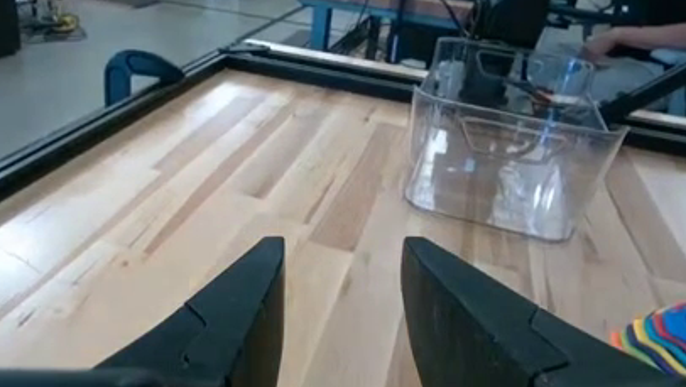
<question>Determine the distance from the spot at 5,68 to the spot at 87,333. [m] Round it. Leave out the unit.</question>
<answer>3.36</answer>
<question>What's the camera's distance to the spot at 372,87? [m] Round it. Leave out the unit.</question>
<answer>0.76</answer>
<question>Okay, the spot at 190,73 versus the spot at 440,100: which one's closer to the camera?</question>
<answer>spot at 440,100</answer>
<question>Measure the straight-line distance from the spot at 190,73 to the spot at 320,210. [m] Round it. Leave out the unit.</question>
<answer>0.33</answer>
